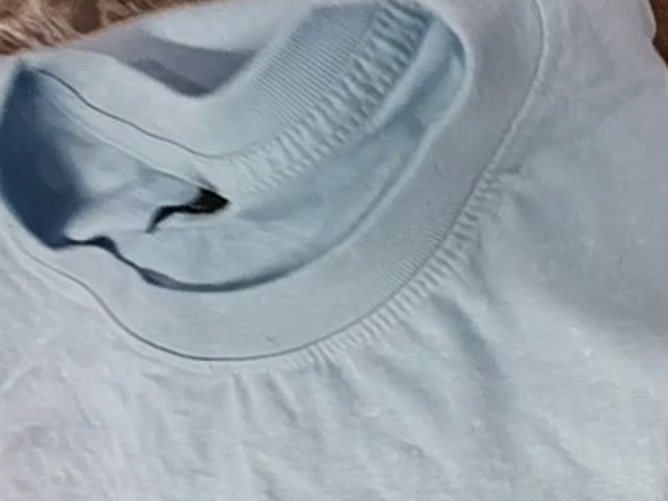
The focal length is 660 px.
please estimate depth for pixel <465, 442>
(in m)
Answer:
0.150 m
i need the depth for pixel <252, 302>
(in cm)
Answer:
17.2 cm
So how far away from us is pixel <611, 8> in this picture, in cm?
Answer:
12.1 cm
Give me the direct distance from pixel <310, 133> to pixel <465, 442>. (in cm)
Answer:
8.0 cm
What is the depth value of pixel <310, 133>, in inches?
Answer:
5.6 in
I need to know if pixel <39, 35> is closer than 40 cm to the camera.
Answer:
yes
